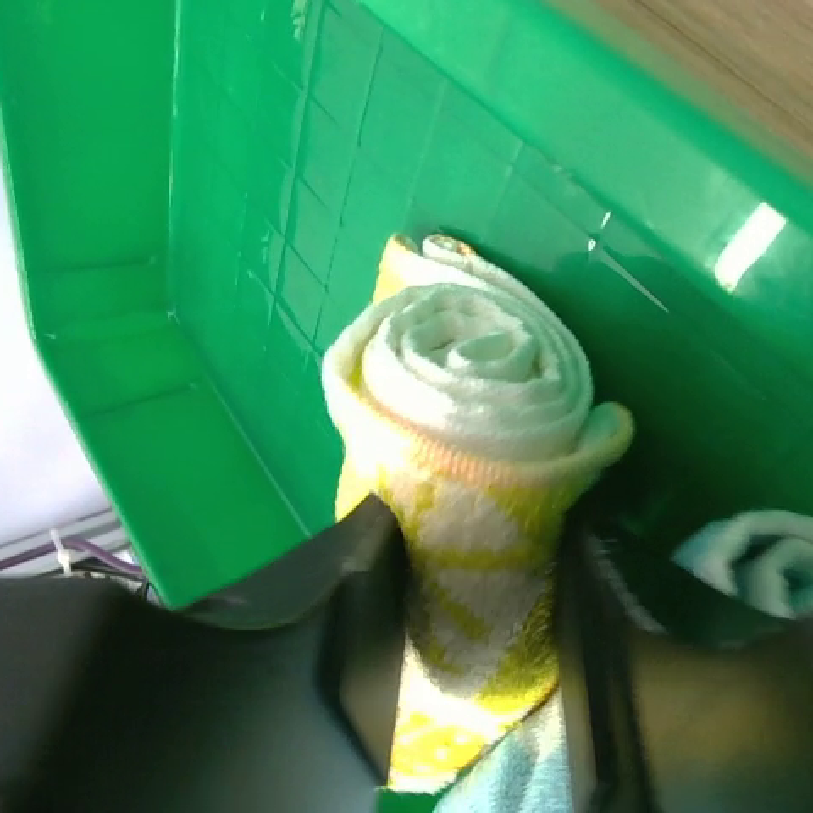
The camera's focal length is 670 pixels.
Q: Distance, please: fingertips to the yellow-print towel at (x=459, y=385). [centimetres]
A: Approx. 5.2 centimetres
